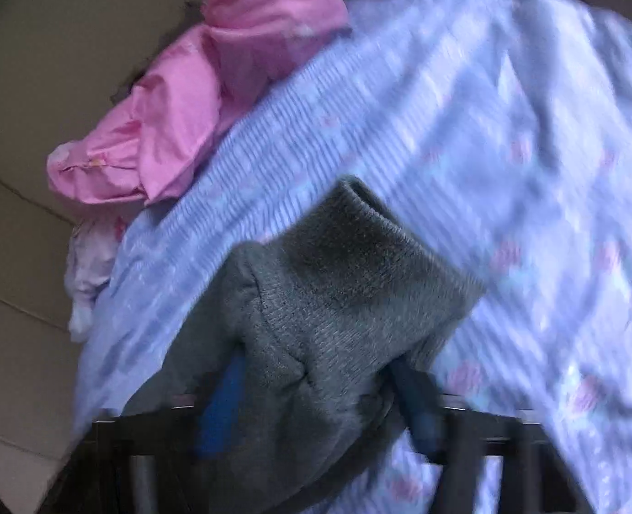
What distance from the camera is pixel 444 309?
93mm

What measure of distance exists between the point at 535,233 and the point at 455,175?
61 millimetres

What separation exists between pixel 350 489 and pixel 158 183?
0.419 m

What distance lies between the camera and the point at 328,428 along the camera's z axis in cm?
8.5

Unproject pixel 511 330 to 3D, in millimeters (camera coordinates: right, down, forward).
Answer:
(90, 32, 103)

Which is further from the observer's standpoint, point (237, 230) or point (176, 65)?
point (176, 65)

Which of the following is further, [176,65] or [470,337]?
[176,65]

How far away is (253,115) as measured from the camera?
1.471 ft

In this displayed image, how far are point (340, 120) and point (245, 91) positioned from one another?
34.2cm

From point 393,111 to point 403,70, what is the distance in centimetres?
6.3

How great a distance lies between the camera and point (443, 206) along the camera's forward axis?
15.0 centimetres

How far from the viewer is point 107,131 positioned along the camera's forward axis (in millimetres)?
388

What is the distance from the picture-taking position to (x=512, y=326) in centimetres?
10.4

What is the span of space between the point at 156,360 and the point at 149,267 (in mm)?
119

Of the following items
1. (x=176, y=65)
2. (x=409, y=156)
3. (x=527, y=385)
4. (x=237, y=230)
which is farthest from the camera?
(x=176, y=65)

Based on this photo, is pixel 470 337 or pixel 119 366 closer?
pixel 470 337

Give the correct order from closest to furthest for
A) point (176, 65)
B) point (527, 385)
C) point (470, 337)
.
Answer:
point (527, 385)
point (470, 337)
point (176, 65)

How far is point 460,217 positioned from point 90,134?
2.060ft

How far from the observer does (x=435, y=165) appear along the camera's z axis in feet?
0.530

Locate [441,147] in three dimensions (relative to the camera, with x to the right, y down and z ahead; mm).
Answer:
(82, -73, 163)

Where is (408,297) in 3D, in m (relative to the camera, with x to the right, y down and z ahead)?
(0.032, 0.014, 0.093)

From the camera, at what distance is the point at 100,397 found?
433 mm

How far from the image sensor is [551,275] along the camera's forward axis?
0.097 metres
